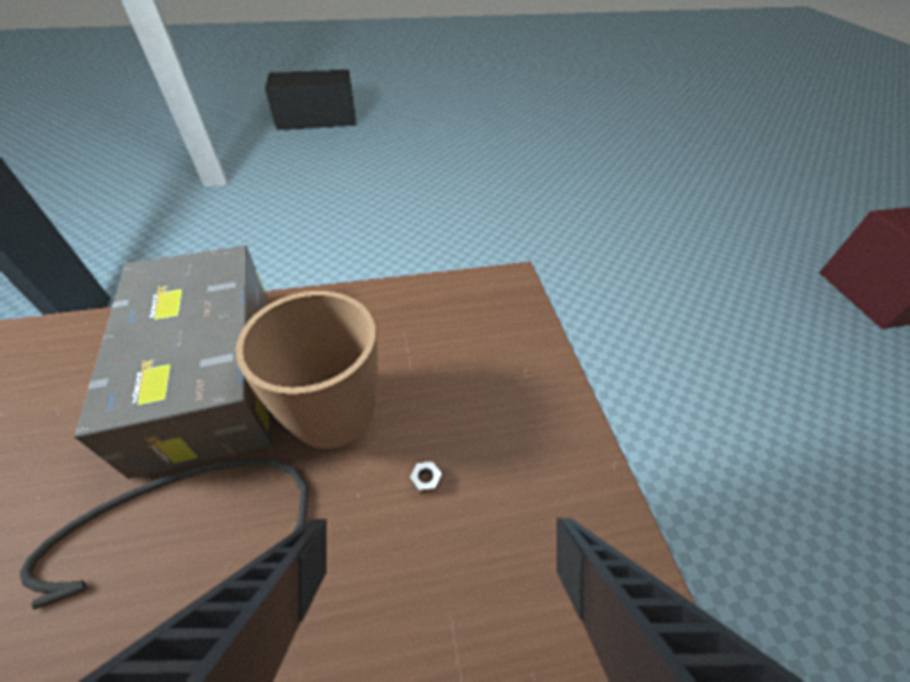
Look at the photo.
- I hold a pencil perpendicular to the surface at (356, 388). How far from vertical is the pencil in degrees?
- 86 deg
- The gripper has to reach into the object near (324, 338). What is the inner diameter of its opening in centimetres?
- 8.2 centimeters
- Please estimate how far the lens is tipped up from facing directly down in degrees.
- 41 deg
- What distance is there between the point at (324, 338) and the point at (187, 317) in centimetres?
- 10.5 centimeters
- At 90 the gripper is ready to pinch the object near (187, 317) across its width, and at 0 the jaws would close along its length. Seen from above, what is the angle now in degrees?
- 74 deg
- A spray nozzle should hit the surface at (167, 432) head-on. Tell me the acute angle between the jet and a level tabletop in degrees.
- 0 deg
